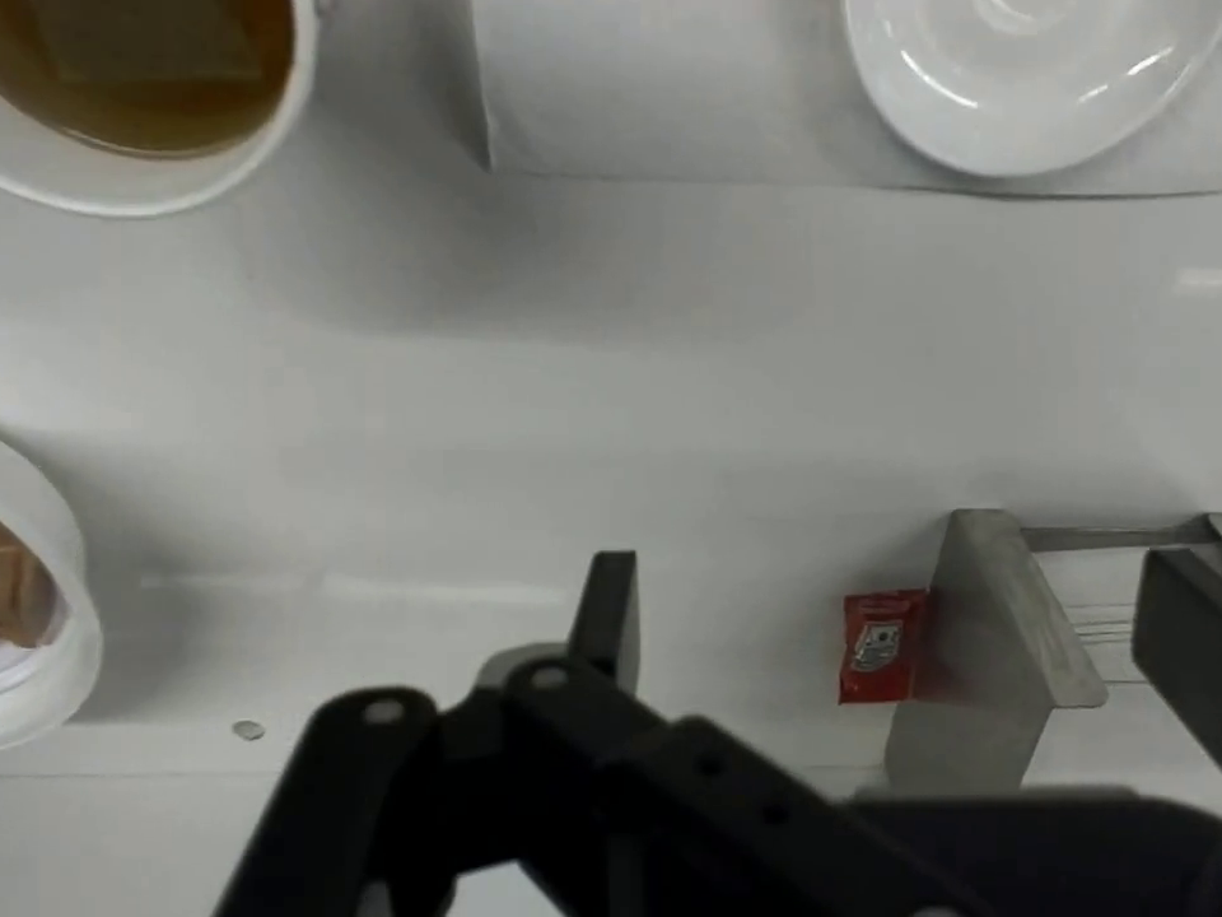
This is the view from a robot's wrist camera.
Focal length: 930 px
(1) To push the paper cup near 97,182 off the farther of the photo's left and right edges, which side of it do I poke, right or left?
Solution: left
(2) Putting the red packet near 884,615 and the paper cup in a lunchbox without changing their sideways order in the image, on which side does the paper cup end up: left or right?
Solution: left
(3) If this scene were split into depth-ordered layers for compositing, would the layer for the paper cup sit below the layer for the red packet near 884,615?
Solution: no
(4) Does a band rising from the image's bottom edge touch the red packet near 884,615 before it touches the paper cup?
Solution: yes
